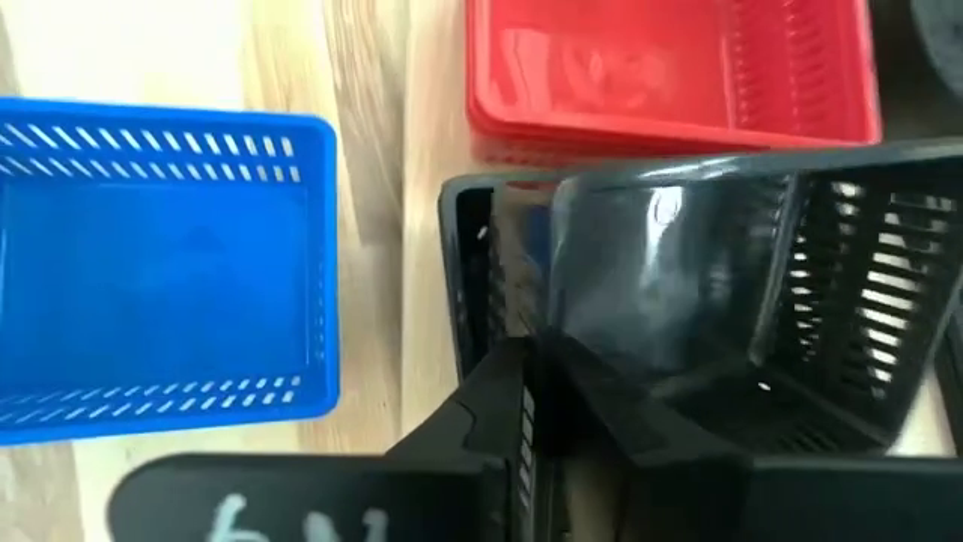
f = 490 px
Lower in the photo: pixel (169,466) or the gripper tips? Pixel (169,466) is lower in the photo.
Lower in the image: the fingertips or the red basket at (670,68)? The fingertips are lower in the image.
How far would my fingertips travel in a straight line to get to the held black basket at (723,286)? I'd put it at 11.9cm.
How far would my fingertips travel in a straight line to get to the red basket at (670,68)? I'd put it at 18.9cm.
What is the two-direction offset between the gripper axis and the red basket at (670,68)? The gripper should go 7.9cm right and 6.6cm up.
